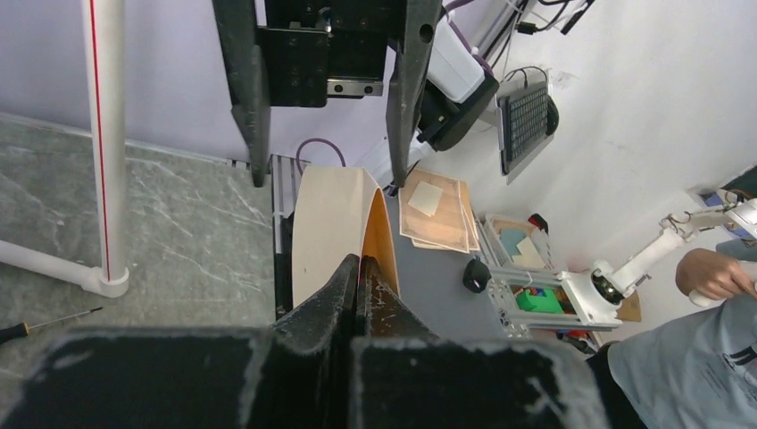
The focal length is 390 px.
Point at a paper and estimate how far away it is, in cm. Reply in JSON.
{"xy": [427, 194], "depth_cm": 102.3}
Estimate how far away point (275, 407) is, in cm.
3.9
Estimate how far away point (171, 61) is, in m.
0.672
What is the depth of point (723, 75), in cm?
129.0
